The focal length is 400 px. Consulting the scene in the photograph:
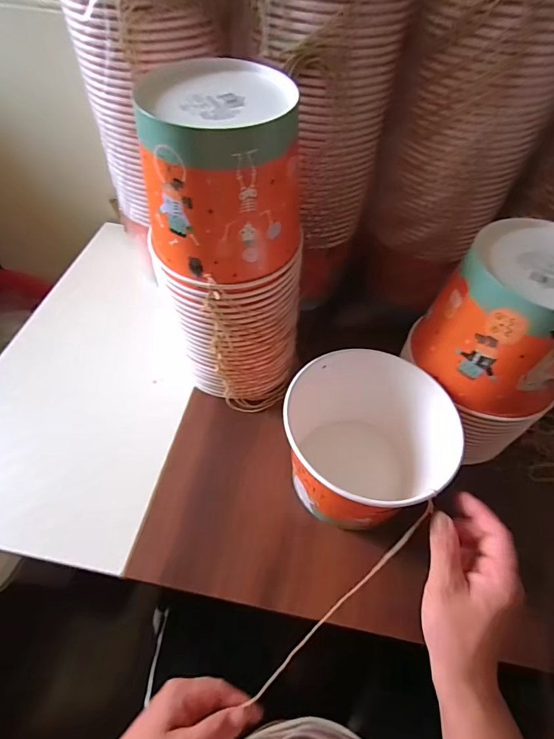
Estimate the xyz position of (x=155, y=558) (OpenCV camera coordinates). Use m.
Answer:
(-0.126, 0.196, 0.411)

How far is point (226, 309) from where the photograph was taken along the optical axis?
1.307ft

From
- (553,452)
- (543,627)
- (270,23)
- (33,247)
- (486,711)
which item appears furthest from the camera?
(33,247)

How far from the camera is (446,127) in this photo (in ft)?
1.35

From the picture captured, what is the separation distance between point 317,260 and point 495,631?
44.8 centimetres

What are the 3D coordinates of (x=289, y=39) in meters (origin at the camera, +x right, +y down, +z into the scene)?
(0.011, -0.305, 0.367)

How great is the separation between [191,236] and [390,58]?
0.904ft

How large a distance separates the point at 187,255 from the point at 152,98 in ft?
0.41

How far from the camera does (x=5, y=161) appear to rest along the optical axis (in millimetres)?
1010

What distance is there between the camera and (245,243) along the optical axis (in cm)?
35.4

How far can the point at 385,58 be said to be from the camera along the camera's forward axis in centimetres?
39.5

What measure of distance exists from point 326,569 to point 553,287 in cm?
34.6

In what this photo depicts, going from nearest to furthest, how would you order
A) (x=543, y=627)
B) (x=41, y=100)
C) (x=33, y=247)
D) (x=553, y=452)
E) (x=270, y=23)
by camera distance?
(x=270, y=23)
(x=543, y=627)
(x=553, y=452)
(x=41, y=100)
(x=33, y=247)

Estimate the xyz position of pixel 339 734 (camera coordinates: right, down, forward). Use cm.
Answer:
(6.5, 37.9, 41.1)

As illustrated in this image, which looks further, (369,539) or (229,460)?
(229,460)

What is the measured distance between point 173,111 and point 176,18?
0.14 meters

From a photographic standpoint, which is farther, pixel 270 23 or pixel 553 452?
pixel 553 452

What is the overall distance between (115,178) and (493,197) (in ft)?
1.56

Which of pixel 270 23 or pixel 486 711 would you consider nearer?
pixel 486 711

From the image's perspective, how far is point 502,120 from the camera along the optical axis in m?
0.39

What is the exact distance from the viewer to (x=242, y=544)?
1.399 ft

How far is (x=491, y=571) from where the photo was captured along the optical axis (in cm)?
30.0

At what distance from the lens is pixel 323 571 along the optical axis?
416mm
